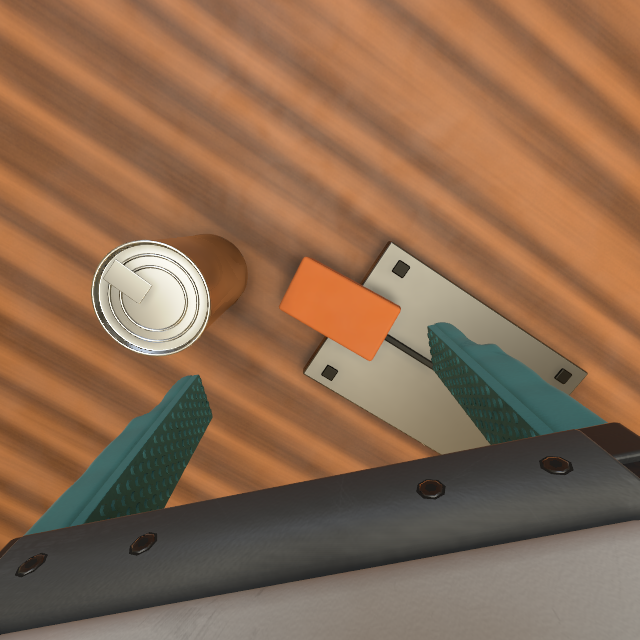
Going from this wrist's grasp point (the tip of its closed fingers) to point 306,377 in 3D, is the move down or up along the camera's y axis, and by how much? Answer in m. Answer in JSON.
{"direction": "down", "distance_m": 0.029}

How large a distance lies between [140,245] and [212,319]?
0.059m

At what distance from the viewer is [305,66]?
29.2 centimetres

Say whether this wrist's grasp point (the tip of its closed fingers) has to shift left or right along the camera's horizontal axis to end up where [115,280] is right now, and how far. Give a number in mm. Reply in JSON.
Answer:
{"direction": "left", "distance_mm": 114}

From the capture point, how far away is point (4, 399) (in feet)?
1.180

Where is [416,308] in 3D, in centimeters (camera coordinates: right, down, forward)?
(8.3, -1.0, 32.7)

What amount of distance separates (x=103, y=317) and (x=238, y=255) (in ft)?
0.406

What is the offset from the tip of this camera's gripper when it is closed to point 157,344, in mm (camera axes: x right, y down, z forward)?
(-95, -11, 42)

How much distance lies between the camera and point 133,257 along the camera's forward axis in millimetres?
212

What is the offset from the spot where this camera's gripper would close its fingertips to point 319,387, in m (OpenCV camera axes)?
(0.001, 0.038, 0.175)

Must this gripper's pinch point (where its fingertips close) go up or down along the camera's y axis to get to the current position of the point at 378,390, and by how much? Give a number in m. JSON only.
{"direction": "down", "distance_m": 0.039}

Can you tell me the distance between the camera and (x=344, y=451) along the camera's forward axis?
1.234 ft

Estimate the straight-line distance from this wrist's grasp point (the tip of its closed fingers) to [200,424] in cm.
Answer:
5.8

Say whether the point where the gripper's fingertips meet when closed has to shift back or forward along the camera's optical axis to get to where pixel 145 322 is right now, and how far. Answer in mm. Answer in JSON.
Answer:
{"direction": "forward", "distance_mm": 38}

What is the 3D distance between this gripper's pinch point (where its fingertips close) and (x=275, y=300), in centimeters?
16.4

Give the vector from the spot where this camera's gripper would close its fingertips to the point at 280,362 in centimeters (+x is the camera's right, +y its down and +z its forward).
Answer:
(-3.5, 1.4, 16.8)

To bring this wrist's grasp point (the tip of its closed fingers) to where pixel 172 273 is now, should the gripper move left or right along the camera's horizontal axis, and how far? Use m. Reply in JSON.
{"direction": "left", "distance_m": 0.082}

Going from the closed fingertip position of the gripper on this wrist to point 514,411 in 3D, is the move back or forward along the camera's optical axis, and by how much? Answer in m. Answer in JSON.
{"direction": "back", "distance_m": 0.085}

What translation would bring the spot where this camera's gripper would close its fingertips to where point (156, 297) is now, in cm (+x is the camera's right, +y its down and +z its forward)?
(-9.3, -3.9, 3.5)

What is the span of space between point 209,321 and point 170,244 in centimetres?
4.9
